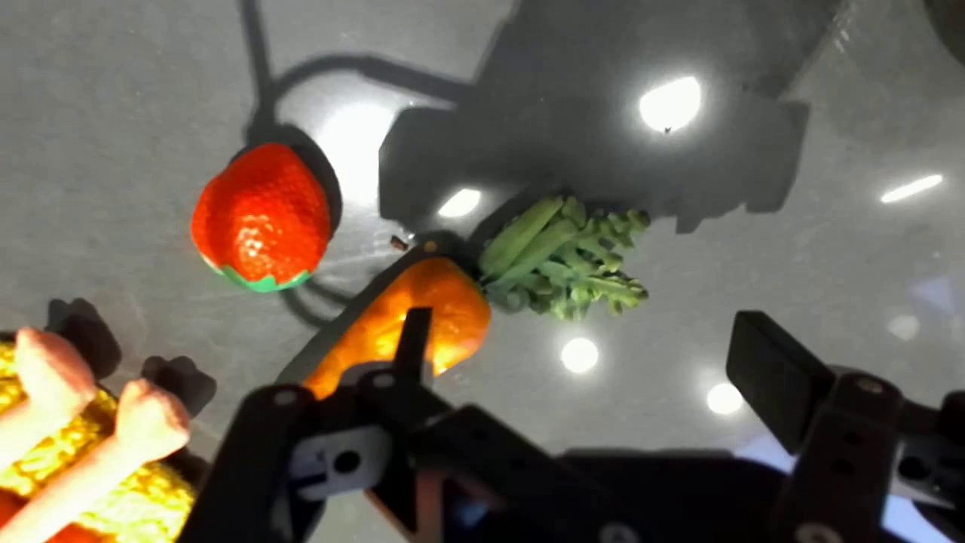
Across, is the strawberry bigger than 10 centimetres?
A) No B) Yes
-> A)
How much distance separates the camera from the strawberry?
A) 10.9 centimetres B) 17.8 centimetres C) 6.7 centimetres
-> B)
